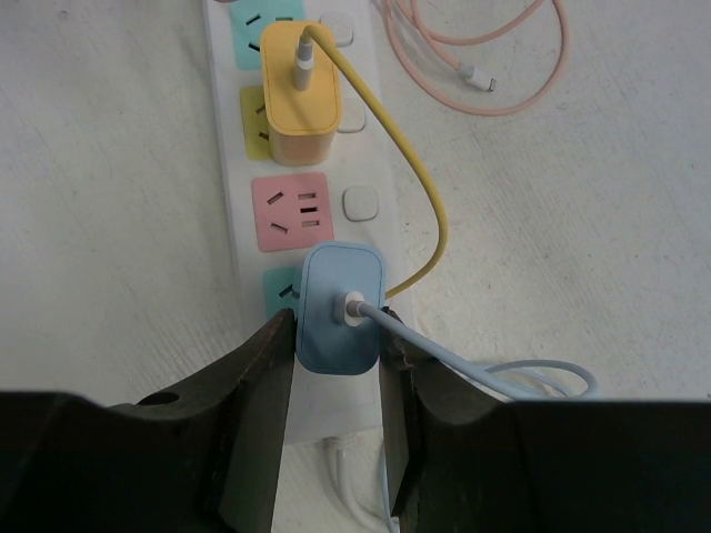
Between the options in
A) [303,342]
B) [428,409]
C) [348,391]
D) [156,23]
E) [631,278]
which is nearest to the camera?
[428,409]

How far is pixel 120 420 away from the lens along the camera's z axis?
0.136 ft

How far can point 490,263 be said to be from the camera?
0.24 meters

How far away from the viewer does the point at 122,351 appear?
0.21 m

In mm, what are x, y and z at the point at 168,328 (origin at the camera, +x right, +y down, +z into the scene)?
(-92, 27, 212)

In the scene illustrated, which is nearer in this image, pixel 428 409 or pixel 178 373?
pixel 428 409

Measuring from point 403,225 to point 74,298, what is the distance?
0.546 feet

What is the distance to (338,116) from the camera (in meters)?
0.16

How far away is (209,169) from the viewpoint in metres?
0.22

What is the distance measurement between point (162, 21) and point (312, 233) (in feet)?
0.46

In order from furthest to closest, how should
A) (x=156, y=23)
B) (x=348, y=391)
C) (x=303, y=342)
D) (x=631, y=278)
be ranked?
(x=631, y=278) → (x=156, y=23) → (x=348, y=391) → (x=303, y=342)

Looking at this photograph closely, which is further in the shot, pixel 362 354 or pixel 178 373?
pixel 178 373

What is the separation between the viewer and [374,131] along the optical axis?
20.5 cm

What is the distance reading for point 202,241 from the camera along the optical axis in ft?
0.71

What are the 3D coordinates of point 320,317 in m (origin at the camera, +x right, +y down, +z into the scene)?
(-0.011, 0.014, 0.139)

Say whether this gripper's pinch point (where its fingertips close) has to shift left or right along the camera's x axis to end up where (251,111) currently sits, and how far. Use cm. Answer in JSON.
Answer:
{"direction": "left", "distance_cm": 4.0}

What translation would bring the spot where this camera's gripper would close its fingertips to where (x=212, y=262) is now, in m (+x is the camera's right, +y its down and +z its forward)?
(-0.065, -0.022, 0.067)

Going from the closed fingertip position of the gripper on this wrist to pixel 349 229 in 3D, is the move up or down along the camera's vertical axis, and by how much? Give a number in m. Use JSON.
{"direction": "up", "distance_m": 0.036}

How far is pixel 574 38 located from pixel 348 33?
0.476ft

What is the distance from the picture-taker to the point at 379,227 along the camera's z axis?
0.664 feet

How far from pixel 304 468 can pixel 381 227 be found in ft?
0.41

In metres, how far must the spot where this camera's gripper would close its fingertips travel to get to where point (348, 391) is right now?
0.06

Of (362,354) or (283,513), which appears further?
(283,513)

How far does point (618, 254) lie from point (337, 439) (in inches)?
7.54

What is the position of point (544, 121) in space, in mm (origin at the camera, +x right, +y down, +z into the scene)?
(109, -88, 250)

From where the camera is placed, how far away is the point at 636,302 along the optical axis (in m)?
0.25

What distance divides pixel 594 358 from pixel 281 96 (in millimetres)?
218
